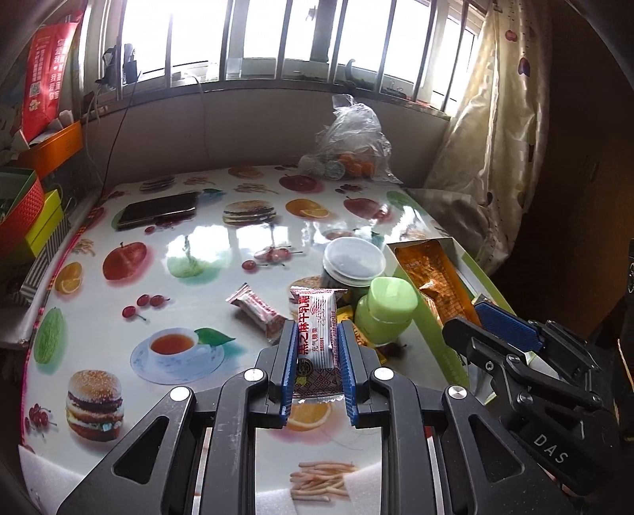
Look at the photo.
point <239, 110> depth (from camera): 19 in.
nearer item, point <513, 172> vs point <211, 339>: Point <211, 339>.
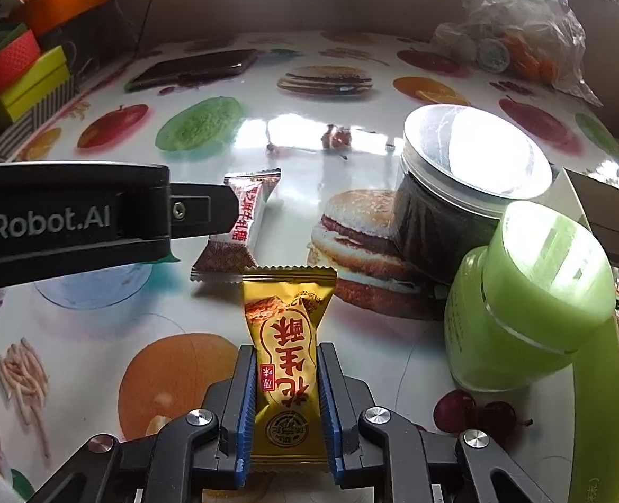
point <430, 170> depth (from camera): 4 in.
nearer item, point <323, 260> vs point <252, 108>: Point <323, 260>.
